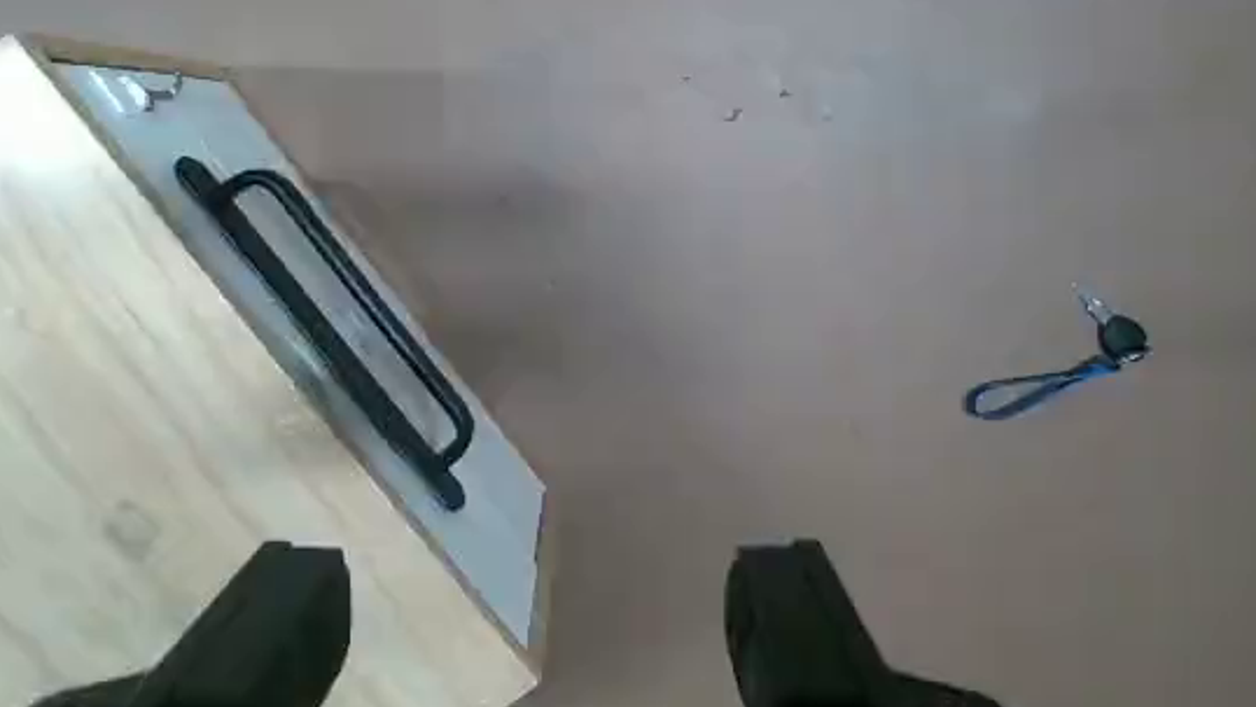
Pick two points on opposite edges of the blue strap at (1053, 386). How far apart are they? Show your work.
Physical size: about 10.1 cm
Edge pixels: (965, 407), (1115, 372)
Size in pixels = sqrt((1115 - 965)^2 + (407 - 372)^2) = 154 px
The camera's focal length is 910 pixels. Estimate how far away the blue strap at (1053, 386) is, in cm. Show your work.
Depth = focal length * physical size / size in pixels = 910 * 10.1 / 154 = 59.7 cm
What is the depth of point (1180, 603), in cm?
61.6
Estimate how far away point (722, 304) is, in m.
0.582
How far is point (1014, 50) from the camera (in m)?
0.557
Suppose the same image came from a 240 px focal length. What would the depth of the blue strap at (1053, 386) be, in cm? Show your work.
Depth = focal length * physical size / size in pixels = 240 * 10.1 / 154 = 15.7 cm
